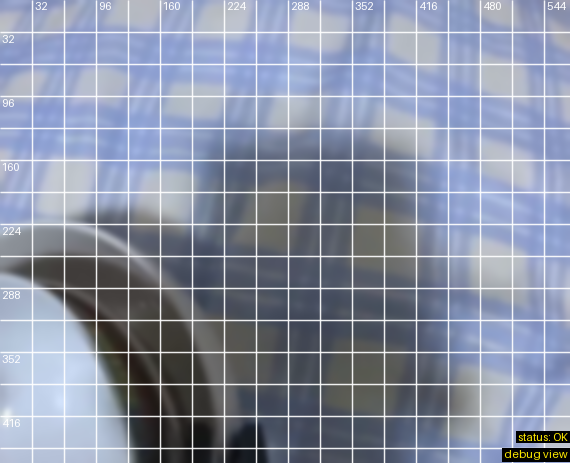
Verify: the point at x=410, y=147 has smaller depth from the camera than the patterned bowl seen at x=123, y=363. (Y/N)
N

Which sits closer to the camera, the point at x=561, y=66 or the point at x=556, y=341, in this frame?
point at x=556, y=341

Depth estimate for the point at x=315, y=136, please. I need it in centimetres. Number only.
19.5

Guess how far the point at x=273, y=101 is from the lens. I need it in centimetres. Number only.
20.4

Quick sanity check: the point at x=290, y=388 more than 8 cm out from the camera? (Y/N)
Y

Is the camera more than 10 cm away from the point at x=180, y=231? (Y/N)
Y

